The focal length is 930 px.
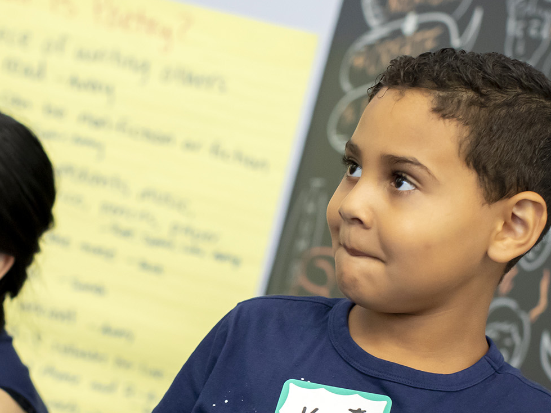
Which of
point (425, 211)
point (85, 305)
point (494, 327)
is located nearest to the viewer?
point (425, 211)

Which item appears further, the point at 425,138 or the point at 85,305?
the point at 85,305

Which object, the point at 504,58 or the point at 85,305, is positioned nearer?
the point at 504,58

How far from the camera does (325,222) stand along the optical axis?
2169 mm

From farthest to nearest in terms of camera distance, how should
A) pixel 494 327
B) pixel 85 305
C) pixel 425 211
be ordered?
pixel 85 305 → pixel 494 327 → pixel 425 211

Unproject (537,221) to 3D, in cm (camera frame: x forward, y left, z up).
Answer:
(84, -23, -2)

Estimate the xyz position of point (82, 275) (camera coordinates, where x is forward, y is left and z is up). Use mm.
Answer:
(2195, 462, -166)

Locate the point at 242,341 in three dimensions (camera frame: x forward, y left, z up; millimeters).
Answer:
(889, 32, -130)

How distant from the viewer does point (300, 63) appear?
7.27 ft

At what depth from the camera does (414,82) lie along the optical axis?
2.75ft

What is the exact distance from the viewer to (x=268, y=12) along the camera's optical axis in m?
2.22

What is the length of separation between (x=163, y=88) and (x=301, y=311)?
138 cm

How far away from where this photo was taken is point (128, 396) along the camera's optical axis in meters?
2.18

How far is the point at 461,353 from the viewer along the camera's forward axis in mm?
852

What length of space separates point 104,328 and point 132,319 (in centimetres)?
7

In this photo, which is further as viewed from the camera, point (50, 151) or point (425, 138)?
point (50, 151)

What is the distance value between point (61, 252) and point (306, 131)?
65 centimetres

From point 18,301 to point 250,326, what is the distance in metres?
1.37

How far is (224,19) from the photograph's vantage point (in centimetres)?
221

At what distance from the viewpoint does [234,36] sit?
7.26ft

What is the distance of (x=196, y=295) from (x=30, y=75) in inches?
25.6

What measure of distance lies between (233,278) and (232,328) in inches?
51.0

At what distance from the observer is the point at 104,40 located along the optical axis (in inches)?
87.3
